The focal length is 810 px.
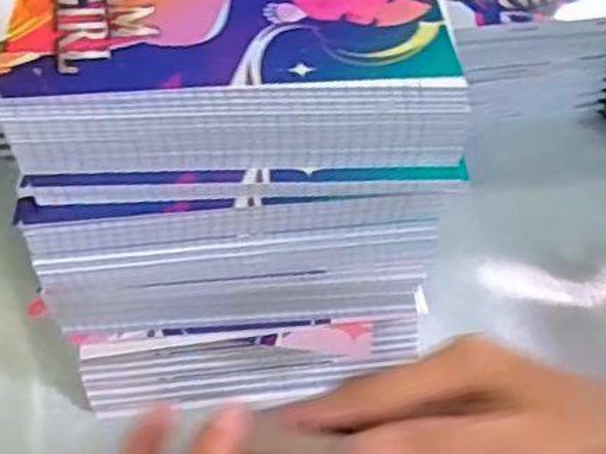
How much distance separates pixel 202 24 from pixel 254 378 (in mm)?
218

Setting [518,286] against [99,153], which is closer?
[99,153]

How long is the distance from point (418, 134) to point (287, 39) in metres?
0.072

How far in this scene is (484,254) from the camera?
565 mm

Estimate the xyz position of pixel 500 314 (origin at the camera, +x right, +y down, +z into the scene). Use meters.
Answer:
(0.134, 0.059, 0.539)

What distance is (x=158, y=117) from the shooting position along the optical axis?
345 mm

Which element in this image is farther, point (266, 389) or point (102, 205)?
point (266, 389)

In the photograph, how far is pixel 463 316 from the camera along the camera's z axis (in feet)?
1.778

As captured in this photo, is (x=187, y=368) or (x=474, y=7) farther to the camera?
(x=474, y=7)

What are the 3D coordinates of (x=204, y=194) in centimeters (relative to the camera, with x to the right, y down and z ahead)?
(-4.4, -1.5, 37.0)

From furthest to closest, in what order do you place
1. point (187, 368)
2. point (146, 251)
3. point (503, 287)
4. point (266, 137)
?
point (503, 287), point (187, 368), point (146, 251), point (266, 137)

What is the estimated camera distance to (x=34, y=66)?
34.7 centimetres

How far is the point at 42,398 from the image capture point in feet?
1.634

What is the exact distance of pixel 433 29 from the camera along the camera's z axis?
0.367 metres

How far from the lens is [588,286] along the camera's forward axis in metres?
0.557

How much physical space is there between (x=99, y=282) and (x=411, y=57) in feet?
0.628

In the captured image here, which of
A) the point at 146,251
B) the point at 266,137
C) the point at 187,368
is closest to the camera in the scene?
the point at 266,137

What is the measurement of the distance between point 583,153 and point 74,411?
0.424m

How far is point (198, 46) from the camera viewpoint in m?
0.359

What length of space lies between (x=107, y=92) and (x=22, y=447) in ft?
0.777

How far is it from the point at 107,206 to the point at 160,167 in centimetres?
3.2

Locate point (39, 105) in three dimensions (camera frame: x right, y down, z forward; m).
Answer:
(-0.107, -0.050, 0.338)

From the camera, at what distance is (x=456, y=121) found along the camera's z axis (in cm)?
35.1
